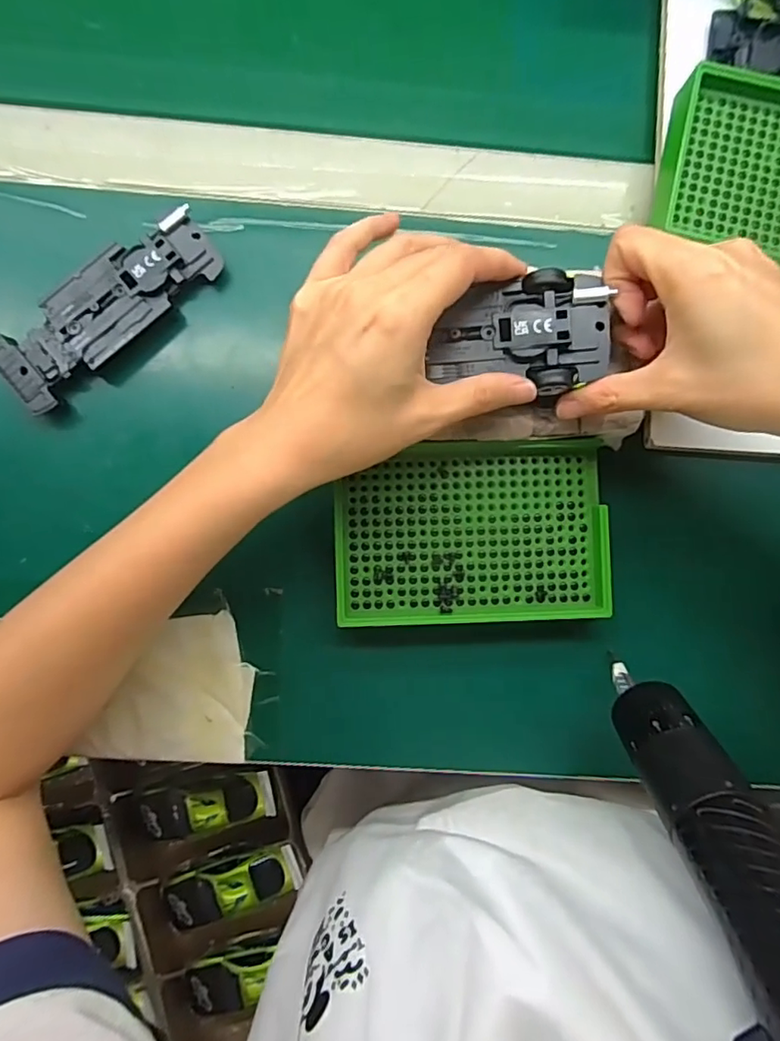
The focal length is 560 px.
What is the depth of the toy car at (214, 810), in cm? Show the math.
Edge pixels: (140, 819), (273, 791)
True span ≈ 12.0 cm
Apparent span = sqrt((273 - 140)^2 + (819 - 791)^2) = 136 px
Depth = focal length * true span / apparent span = 560 * 12.0 / 136 = 49.4 cm
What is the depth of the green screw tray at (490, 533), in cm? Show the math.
Edge pixels: (333, 540), (610, 529)
True span ≈ 14.1 cm
Apparent span = sqrt((610 - 333)^2 + (540 - 529)^2) = 277 px
Depth = focal length * true span / apparent span = 560 * 14.1 / 277 = 28.5 cm
